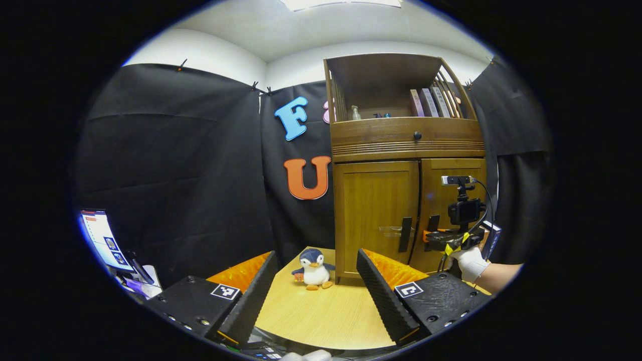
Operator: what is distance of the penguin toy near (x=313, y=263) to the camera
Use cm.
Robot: 53.5 centimetres
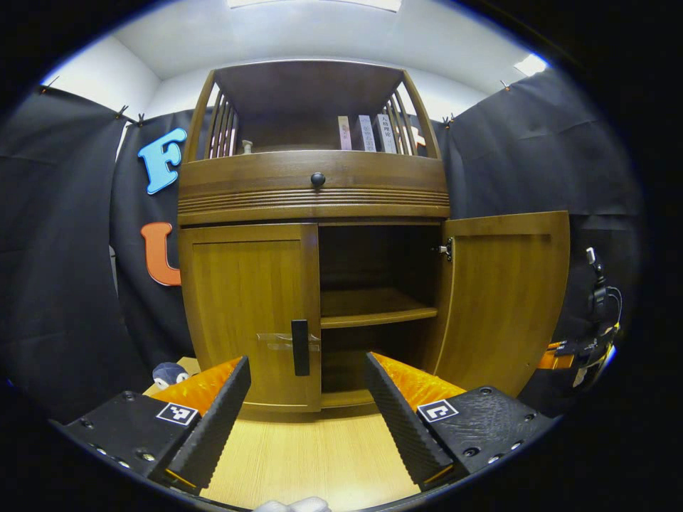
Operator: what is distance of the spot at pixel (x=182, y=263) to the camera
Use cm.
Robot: 34.6 centimetres
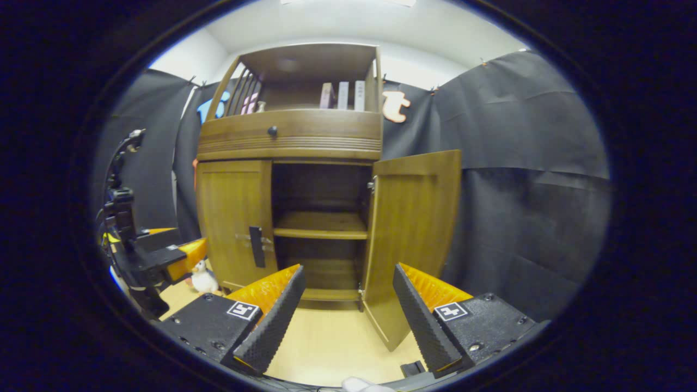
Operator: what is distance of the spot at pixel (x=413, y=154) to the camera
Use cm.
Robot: 107.2 centimetres
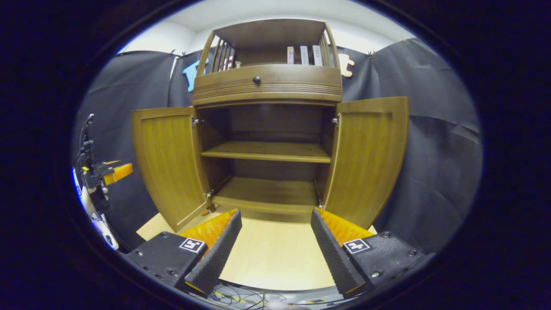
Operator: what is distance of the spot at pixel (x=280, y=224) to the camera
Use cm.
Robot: 60.4 centimetres
